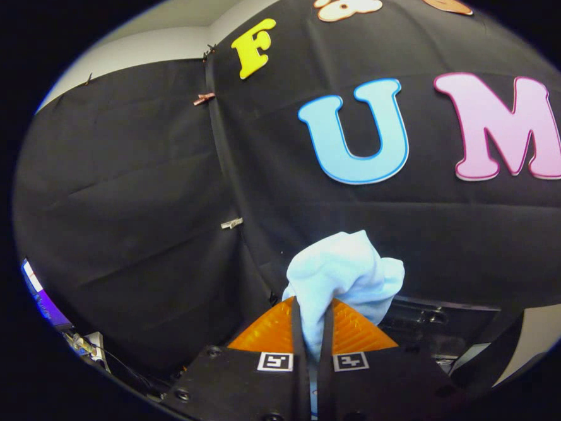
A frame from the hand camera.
Q: How far is pixel [328, 130] from where the picture was taken? Give it in mm. No need to be exact. Digits only.
A: 544
Q: Which of these two is further from the camera: pixel [300, 140], pixel [281, 172]?
A: pixel [281, 172]
Q: From the camera, how far is pixel [422, 251]? Give it in mm. No need to be exact. Digits only.
A: 472
Q: Depth comparison between pixel [363, 361] and pixel [428, 296]: which is farther?
A: pixel [428, 296]
Q: Does the gap between the lens and pixel [478, 231] exceed 200 mm? Answer yes or no.
A: Yes.
Q: Please estimate how far pixel [428, 296] lies from pixel [363, 361]. Give it in mm. No need to be exact. Digits only.
A: 665
Q: Checking: how far is pixel [281, 172] from pixel [300, 140]? Give it in mm. No need to be exact. Digits only.
A: 155
Q: how far away is pixel [328, 130] from pixel [478, 231]
Give it in mm. No need to be exact. Digits only.
A: 528
